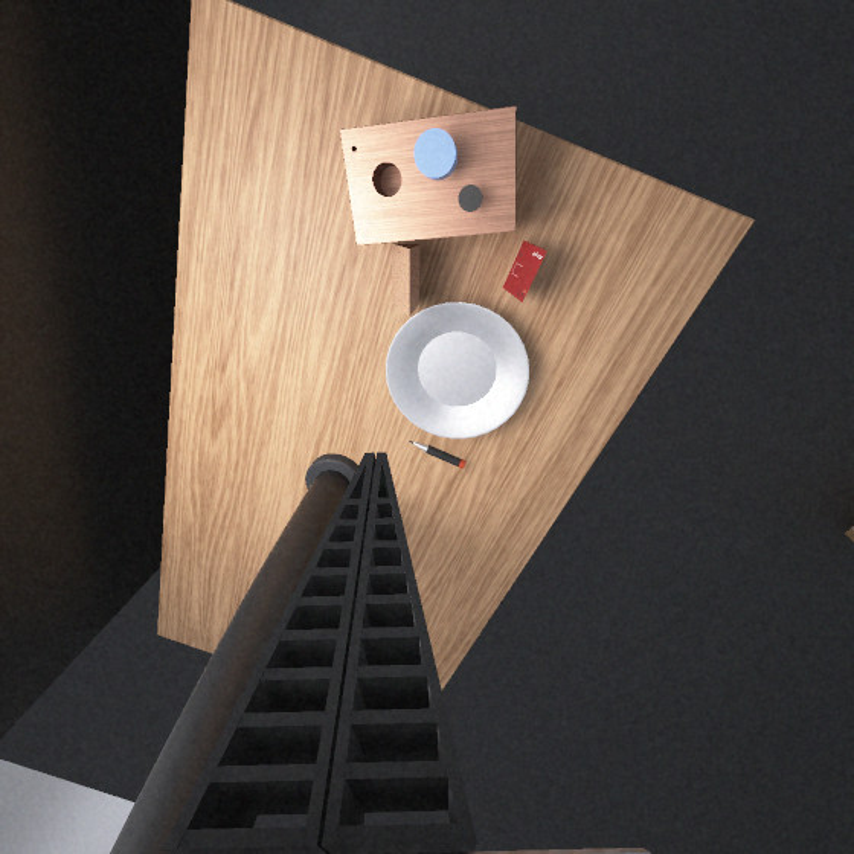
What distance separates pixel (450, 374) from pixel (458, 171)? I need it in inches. 9.2
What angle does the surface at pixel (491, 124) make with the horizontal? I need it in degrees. 0
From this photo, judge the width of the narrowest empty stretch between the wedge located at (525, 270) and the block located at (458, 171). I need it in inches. 0.7
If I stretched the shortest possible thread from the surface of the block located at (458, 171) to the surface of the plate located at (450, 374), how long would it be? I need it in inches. 2.8
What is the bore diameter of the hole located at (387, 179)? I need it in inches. 1.1
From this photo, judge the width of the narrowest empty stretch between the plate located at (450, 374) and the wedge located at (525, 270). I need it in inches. 1.1
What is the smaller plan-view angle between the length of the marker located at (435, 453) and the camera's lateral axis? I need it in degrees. 23
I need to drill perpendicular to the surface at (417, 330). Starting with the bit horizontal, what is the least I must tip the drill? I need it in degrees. 61
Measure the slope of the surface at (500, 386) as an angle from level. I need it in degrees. 24
